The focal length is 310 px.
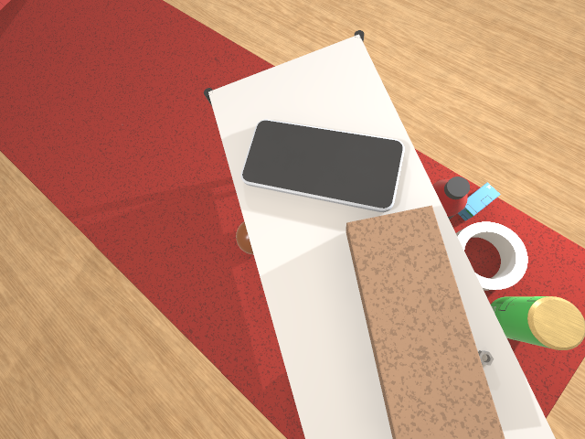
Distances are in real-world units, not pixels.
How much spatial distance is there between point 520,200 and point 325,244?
5.123ft

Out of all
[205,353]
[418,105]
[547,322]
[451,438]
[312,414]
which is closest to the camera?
[451,438]

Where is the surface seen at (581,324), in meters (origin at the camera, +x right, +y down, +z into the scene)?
(0.365, 0.132, 0.387)

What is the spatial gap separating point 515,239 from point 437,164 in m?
0.187

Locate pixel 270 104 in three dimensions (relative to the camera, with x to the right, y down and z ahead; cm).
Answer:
(-2.4, -12.4, 33.1)

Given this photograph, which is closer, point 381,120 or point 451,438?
point 451,438

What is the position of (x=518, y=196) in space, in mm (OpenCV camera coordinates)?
(1068, -110, 1450)

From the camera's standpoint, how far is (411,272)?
234mm

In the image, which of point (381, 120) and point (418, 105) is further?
point (418, 105)

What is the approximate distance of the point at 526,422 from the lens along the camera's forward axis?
0.229m

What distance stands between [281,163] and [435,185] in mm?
287

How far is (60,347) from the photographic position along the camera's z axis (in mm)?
1601

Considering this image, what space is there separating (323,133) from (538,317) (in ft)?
1.209

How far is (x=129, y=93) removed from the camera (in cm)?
74.4

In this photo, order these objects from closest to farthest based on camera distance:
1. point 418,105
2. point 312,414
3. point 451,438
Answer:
point 451,438 < point 312,414 < point 418,105

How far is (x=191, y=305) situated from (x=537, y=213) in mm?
1573

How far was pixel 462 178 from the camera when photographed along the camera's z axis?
43.2 cm

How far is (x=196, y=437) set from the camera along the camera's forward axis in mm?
1398

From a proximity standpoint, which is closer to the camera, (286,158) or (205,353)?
(286,158)

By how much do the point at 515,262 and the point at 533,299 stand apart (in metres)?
0.085

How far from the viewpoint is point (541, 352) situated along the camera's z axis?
489mm

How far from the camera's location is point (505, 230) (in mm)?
497

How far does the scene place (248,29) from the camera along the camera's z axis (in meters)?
1.937
